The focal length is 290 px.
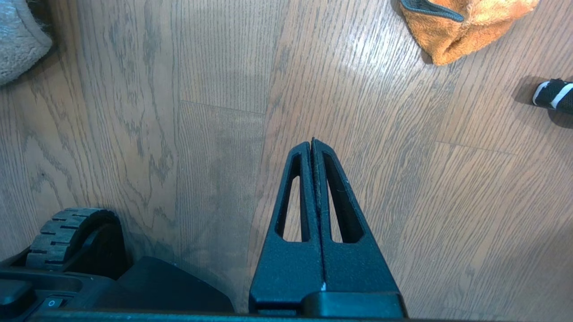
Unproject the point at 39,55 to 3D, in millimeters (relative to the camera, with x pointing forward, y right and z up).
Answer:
(366, -318, 132)

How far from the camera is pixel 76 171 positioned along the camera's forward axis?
47.0 cm

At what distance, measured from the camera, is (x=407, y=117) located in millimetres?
413

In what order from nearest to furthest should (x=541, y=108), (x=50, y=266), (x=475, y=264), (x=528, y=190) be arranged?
(x=50, y=266) < (x=541, y=108) < (x=528, y=190) < (x=475, y=264)

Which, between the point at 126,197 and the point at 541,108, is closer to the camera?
the point at 541,108

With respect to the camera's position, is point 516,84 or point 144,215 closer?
point 516,84

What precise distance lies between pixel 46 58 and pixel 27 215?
0.945 feet

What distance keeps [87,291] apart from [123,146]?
21.8 centimetres

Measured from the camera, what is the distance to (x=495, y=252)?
49.3 cm

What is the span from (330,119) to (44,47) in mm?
381

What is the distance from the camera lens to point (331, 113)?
0.415 m

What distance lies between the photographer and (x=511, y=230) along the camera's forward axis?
47.5 centimetres

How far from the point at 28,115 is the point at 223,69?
31.8 cm

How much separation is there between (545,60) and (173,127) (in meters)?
0.525

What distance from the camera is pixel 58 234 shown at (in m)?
0.387

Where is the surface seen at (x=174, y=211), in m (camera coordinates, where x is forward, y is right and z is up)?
(0.487, -0.191, -0.090)

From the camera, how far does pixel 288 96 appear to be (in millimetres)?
410

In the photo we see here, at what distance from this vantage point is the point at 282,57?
39.1 centimetres

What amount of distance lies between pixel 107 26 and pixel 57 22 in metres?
0.069

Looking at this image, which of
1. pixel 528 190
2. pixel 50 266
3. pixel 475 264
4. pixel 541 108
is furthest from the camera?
pixel 475 264

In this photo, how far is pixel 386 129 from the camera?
421 millimetres

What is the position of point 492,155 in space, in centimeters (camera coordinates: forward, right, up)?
(43.1, 31.0, 0.4)

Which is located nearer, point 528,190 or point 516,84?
point 516,84
